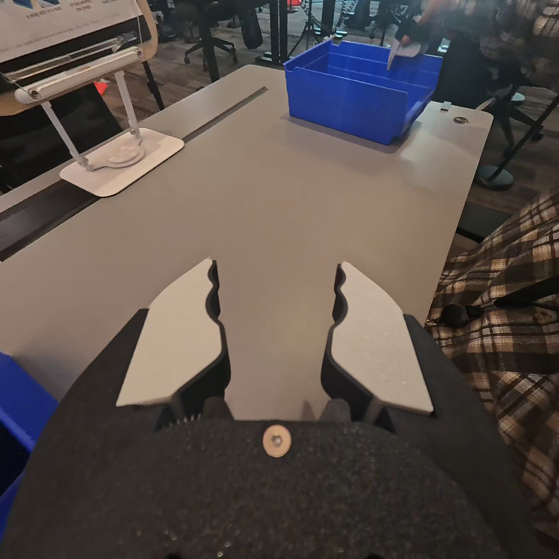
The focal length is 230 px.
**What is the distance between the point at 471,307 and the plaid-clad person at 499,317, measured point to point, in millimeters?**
29

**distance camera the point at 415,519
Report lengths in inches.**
1.6

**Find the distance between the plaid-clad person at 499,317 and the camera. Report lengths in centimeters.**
25.7

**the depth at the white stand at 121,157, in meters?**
0.499

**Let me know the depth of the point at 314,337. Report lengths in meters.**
0.291

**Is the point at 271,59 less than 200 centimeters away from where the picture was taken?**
no

